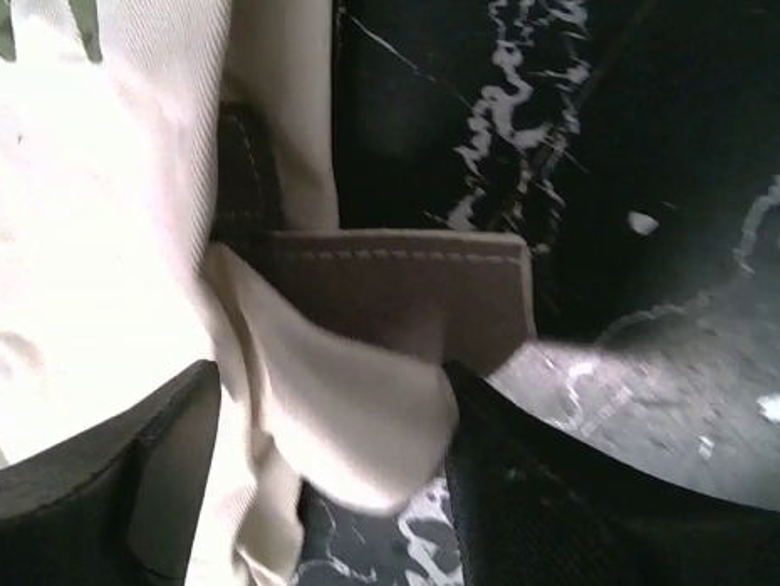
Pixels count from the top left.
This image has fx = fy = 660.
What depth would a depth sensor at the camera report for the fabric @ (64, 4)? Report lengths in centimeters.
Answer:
13.0 centimeters
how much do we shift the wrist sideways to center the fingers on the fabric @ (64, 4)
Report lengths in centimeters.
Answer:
left by 5.3 centimeters
